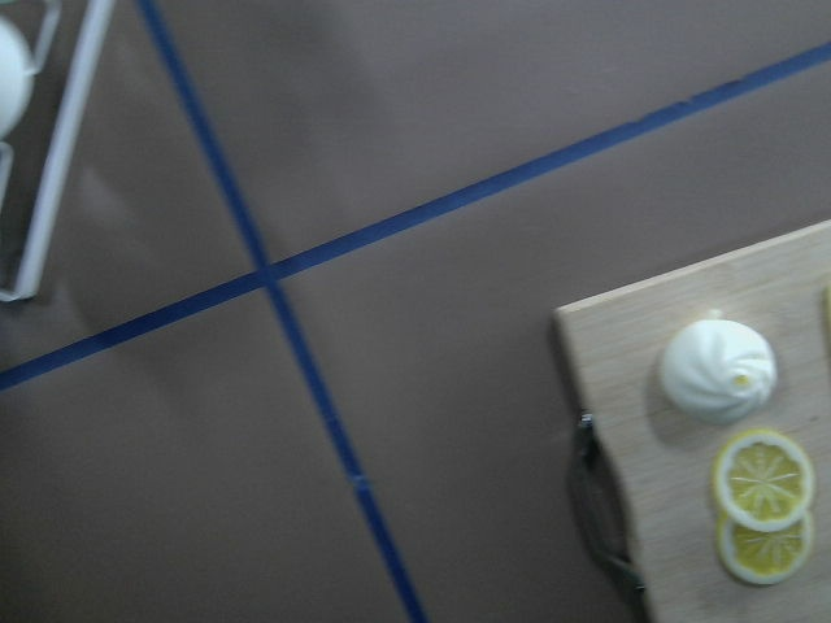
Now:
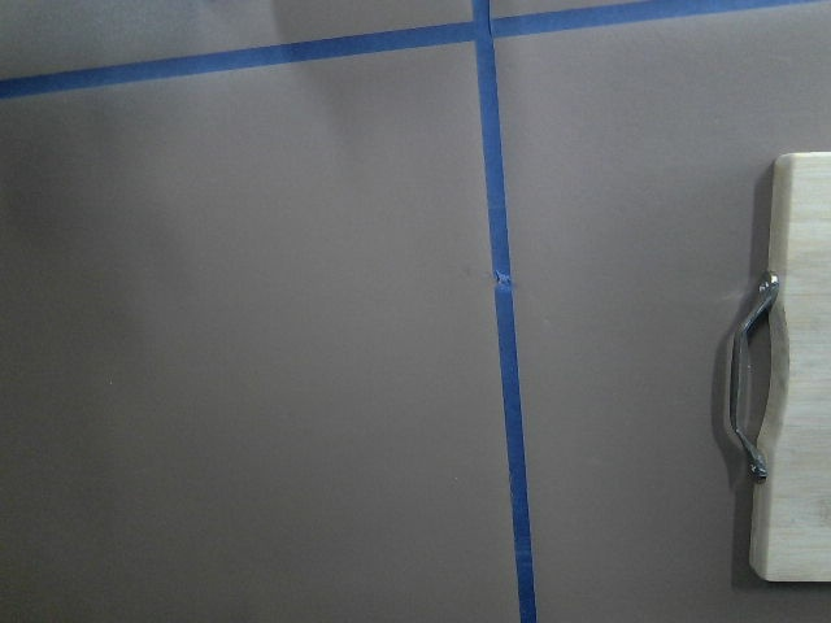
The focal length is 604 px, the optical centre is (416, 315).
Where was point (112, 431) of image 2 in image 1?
out of view
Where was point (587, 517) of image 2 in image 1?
out of view
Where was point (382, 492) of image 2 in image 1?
out of view
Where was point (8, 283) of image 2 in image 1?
out of view
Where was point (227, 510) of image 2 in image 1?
out of view
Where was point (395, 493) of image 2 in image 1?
out of view
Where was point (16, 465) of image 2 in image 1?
out of view
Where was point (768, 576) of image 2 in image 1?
out of view
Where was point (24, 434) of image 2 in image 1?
out of view
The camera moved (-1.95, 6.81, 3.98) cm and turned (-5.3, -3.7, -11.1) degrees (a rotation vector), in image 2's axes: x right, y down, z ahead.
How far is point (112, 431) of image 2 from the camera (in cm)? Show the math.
Match in image 1: out of view, so can't triangulate
Depth by eye ≈ 36.9 cm
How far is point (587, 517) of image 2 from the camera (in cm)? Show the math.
Match in image 1: out of view, so can't triangulate
Depth by eye ≈ 35.9 cm
